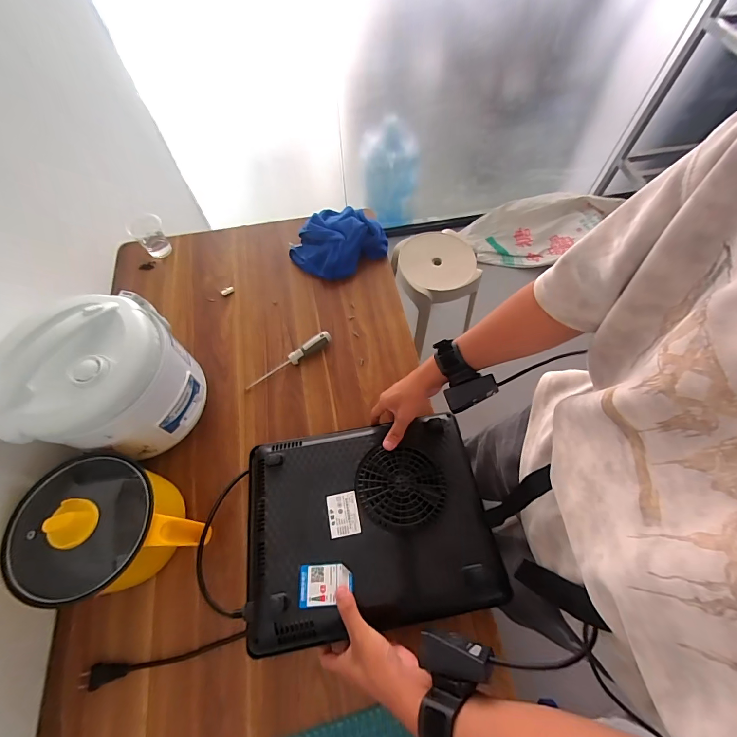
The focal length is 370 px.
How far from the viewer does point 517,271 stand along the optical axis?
1709mm

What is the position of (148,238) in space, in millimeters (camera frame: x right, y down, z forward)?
(-494, -297, 823)

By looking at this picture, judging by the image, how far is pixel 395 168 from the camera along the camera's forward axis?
1613mm

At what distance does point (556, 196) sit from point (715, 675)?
6.274ft

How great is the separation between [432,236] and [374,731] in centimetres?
119.1

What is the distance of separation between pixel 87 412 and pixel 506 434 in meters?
0.629

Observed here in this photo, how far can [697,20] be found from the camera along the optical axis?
1.195 metres

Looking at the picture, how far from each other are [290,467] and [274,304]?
376mm

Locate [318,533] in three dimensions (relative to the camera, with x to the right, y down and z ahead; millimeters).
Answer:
(-67, 221, 505)

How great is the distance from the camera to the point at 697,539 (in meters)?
0.231

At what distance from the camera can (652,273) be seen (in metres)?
0.280

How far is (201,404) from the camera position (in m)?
0.621

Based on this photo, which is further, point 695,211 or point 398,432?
point 398,432

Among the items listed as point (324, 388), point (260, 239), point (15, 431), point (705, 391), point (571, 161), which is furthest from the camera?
point (571, 161)

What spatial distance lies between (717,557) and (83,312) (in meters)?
0.668

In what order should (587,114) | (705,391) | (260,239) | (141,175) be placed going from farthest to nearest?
1. (587,114)
2. (141,175)
3. (260,239)
4. (705,391)

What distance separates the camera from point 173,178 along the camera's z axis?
1345 mm

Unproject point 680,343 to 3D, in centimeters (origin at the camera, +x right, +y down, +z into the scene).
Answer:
(20.9, -1.7, 24.0)

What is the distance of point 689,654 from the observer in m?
0.241

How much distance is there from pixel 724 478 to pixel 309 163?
1.738 m

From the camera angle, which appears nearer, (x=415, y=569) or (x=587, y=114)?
(x=415, y=569)

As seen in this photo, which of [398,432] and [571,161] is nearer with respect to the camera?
[398,432]

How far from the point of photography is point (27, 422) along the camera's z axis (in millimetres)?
449
